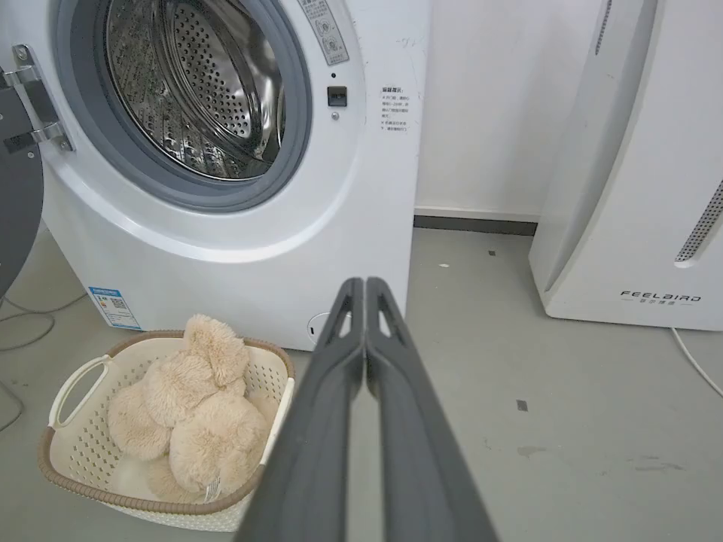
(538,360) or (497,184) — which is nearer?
(538,360)

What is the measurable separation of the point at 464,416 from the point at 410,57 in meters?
0.55

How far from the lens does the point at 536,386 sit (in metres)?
0.67

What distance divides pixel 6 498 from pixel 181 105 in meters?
0.73

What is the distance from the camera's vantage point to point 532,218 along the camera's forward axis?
1009 mm

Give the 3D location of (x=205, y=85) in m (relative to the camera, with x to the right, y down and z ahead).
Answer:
(-0.328, -0.391, 0.761)

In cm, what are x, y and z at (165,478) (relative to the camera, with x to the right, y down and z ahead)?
(-27.3, 28.9, 50.4)

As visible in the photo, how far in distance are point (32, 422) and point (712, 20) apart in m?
1.18

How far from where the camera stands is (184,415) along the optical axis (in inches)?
19.72

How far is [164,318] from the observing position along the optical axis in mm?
706

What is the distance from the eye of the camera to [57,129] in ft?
1.64

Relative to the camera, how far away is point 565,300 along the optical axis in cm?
74.8

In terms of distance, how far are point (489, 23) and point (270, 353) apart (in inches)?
30.70

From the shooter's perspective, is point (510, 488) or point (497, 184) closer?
point (510, 488)

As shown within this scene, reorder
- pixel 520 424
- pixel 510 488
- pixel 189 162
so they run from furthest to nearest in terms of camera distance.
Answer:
1. pixel 189 162
2. pixel 520 424
3. pixel 510 488

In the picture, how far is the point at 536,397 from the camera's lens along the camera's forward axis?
65.4cm

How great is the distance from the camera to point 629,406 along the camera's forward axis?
2.083 ft

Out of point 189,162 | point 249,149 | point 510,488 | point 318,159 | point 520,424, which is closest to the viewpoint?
point 318,159

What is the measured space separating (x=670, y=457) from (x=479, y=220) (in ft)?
2.17

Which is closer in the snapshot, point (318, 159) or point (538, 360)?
point (318, 159)

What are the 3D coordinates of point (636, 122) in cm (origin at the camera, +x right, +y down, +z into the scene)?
(38.8, -21.1, 51.2)

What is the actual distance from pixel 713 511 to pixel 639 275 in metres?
0.38

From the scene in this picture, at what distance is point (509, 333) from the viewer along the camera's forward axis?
77.3 cm
